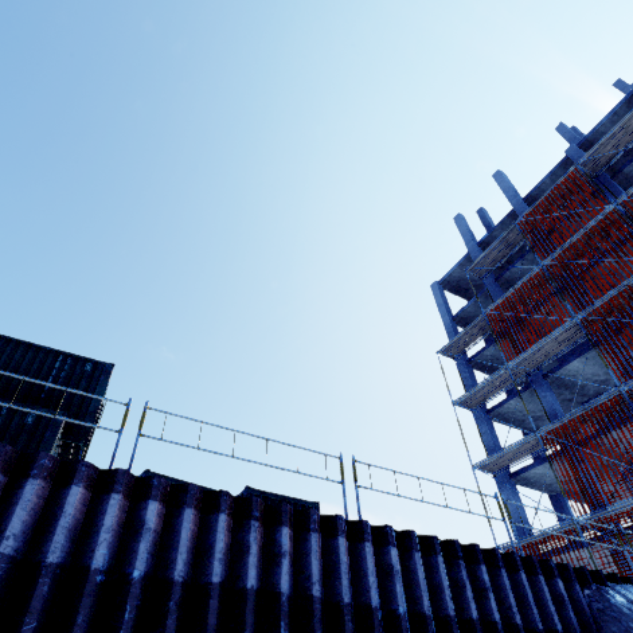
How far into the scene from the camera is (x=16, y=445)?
323 inches

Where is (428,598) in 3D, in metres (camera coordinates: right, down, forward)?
(1.74, 4.50, 6.79)

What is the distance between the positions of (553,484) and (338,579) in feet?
73.6

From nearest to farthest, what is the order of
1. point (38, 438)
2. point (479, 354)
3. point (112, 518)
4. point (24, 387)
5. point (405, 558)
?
1. point (112, 518)
2. point (405, 558)
3. point (38, 438)
4. point (24, 387)
5. point (479, 354)

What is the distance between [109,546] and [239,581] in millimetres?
1780

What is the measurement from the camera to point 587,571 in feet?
30.1

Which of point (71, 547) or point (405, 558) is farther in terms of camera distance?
point (405, 558)

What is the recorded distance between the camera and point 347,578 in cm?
628

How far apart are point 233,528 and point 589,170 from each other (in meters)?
26.9

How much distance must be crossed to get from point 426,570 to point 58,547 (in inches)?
227

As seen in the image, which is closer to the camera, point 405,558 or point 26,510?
point 26,510

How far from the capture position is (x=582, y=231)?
22.8m

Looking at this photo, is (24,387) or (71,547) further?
(24,387)

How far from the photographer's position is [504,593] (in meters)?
7.72

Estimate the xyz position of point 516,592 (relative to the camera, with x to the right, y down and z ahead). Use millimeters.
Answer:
(3621, 5064, 7985)

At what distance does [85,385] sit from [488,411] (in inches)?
897

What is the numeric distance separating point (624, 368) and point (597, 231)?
7.07m

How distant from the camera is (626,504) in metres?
16.7

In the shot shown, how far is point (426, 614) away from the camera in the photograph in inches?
259

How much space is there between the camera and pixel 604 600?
28.4 ft

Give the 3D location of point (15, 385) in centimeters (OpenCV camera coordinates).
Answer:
(-773, 176, 1026)

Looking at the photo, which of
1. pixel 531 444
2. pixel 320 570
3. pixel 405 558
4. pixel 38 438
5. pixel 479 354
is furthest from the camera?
pixel 479 354

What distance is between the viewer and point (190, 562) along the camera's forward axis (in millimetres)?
5356
